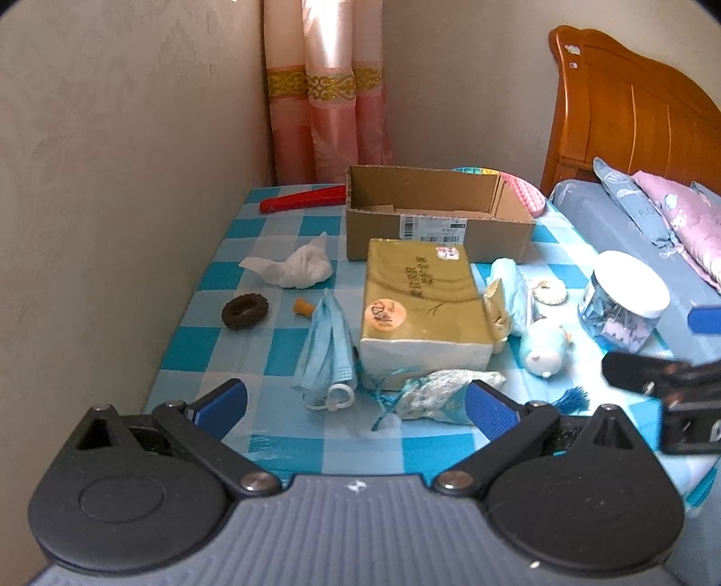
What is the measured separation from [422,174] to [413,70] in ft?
2.635

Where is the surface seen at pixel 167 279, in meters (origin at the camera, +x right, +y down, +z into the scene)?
(-0.188, -0.023, 0.297)

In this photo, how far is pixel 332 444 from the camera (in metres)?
0.224

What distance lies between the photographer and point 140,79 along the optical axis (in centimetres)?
19.7

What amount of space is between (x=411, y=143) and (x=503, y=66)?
47.3 cm

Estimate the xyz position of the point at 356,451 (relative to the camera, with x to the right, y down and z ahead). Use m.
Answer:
(0.001, 0.104, 0.220)

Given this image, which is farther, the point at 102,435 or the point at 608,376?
the point at 608,376

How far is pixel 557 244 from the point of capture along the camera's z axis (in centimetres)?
43.3

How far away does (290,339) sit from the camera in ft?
0.986

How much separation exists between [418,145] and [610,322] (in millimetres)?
1048

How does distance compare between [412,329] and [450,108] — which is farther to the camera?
[450,108]

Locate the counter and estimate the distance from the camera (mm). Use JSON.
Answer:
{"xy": [279, 226], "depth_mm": 459}

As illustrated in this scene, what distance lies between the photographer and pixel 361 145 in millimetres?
671

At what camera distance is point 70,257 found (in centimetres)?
16.0

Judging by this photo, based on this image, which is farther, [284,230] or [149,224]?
[284,230]

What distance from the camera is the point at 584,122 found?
84.3 cm

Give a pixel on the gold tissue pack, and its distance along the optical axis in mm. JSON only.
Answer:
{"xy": [418, 298], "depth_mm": 249}

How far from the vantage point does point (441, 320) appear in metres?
0.232

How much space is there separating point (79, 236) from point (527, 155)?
1.405 meters
